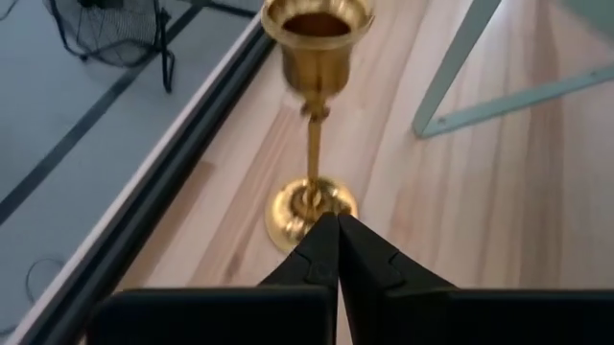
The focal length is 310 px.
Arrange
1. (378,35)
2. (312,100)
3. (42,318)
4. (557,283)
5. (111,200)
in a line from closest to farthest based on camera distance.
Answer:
(312,100) < (42,318) < (557,283) < (378,35) < (111,200)

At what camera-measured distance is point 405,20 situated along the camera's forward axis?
1.112 ft

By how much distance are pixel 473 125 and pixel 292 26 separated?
0.229 meters

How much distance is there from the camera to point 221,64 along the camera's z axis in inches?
11.37

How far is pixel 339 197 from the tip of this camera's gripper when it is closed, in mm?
111

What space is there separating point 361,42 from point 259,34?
104 mm

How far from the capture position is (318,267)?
67mm

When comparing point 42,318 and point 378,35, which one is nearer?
point 42,318

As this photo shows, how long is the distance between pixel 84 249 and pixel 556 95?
16.00 inches

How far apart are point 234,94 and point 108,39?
1.490 meters

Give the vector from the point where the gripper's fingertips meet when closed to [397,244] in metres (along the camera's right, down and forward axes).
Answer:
(0.052, 0.030, 0.109)

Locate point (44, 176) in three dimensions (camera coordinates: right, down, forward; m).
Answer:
(-1.033, 0.005, 1.197)

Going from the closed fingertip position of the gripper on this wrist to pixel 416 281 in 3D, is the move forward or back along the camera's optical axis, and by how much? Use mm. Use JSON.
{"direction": "back", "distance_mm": 49}

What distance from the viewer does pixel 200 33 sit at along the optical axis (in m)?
1.618

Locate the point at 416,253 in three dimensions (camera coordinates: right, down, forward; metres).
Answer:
(0.075, 0.054, 0.215)

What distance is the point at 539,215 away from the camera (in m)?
0.230

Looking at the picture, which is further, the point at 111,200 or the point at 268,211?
the point at 111,200

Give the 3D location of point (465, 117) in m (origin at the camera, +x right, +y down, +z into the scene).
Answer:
(0.137, -0.051, 0.271)

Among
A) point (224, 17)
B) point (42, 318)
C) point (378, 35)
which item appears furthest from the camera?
point (224, 17)

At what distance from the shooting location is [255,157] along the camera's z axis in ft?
0.824

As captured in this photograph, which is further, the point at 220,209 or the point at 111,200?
the point at 111,200

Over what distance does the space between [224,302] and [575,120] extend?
1.144 ft

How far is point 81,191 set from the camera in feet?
3.838

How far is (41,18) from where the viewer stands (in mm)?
1645

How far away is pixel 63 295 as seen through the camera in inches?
7.30

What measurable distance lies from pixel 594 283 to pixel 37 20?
2.349 m

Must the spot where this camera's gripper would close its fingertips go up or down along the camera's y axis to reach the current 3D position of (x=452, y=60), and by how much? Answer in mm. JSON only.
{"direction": "up", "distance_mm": 90}
